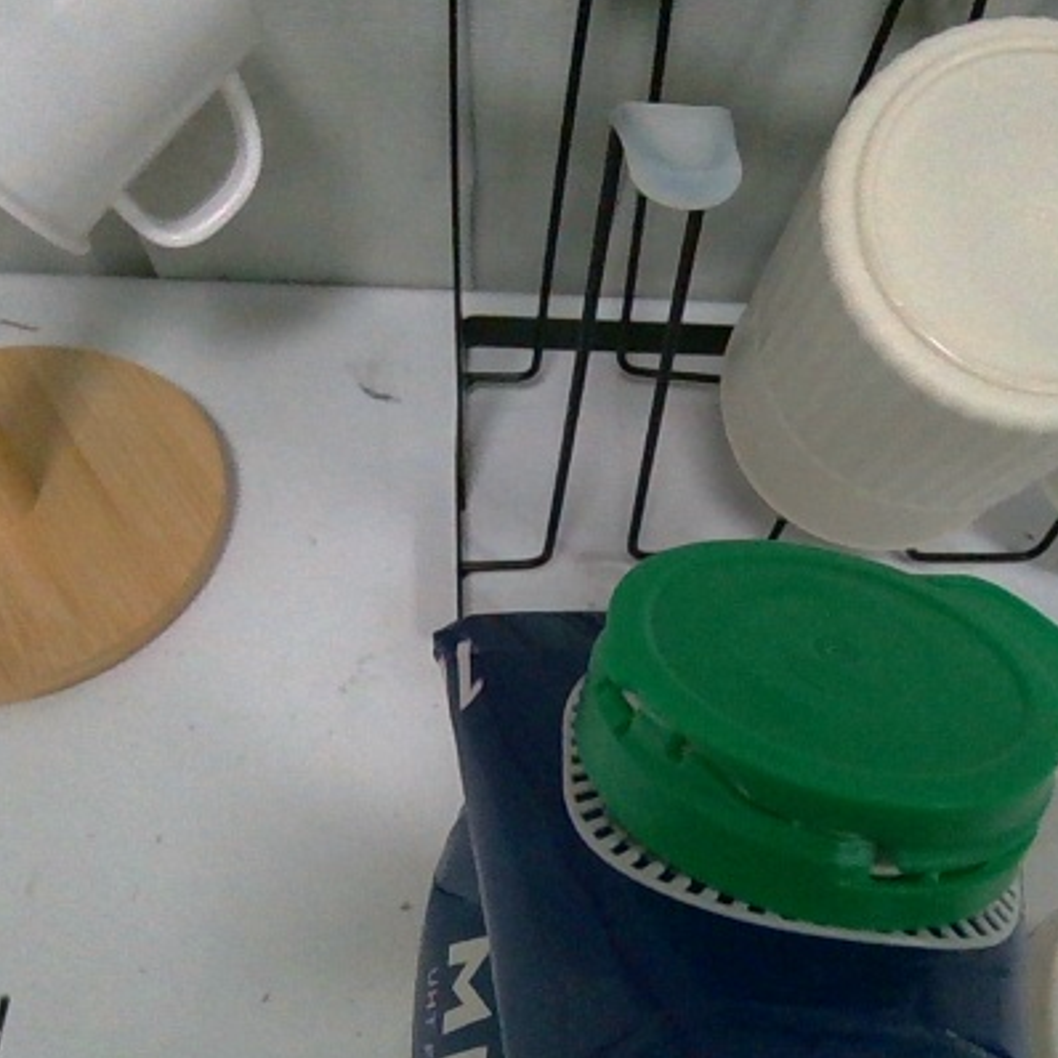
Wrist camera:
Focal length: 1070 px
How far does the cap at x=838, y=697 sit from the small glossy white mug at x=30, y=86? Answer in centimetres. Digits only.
20.7
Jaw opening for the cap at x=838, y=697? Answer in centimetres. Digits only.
3.2
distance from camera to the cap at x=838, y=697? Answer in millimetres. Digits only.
72
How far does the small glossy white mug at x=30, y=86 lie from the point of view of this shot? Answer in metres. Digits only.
0.199
